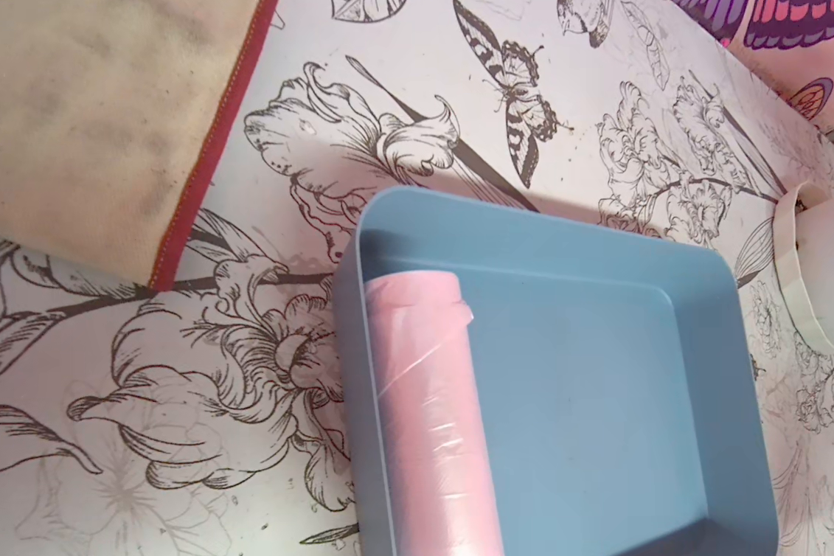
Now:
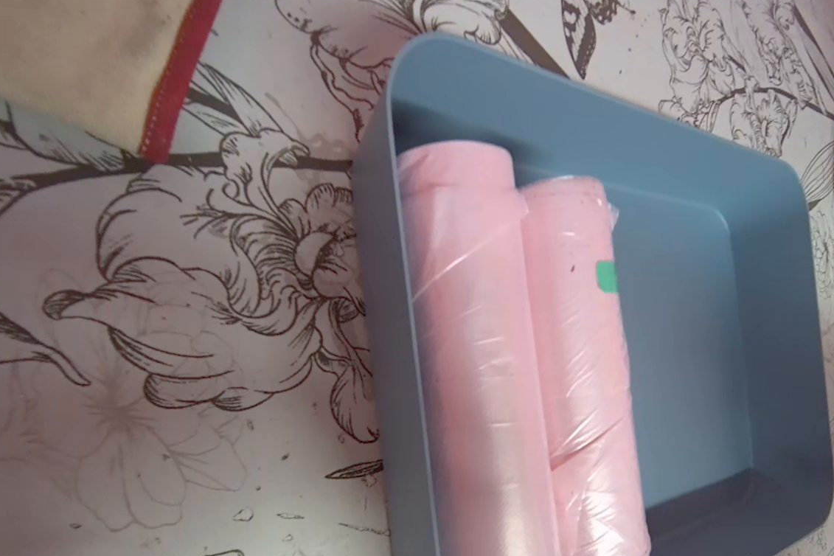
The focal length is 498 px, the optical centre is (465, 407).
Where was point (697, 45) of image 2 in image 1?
[632, 149]
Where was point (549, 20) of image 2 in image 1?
[496, 143]
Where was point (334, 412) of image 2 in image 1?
[308, 486]
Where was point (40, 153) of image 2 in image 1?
[70, 290]
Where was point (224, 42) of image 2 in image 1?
[219, 189]
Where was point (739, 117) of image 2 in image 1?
[676, 206]
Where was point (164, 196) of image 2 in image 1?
[167, 315]
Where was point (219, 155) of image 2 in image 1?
[213, 279]
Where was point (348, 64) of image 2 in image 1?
[321, 197]
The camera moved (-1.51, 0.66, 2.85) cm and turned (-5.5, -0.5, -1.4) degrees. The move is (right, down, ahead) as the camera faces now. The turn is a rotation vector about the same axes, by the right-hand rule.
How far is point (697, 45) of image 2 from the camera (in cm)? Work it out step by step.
Match in image 1: (632, 149)
Lens distortion: small, but non-square pixels can throw off triangulation
Depth by eye: about 29.9 cm
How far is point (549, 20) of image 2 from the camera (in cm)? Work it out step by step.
Match in image 1: (496, 143)
Lens distortion: small, but non-square pixels can throw off triangulation
Depth by eye: about 22.5 cm
